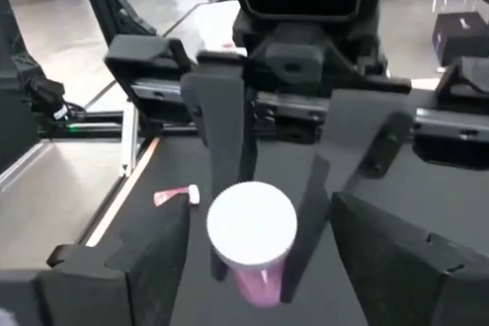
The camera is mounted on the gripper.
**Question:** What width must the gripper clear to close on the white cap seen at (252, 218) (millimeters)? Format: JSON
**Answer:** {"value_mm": 27}

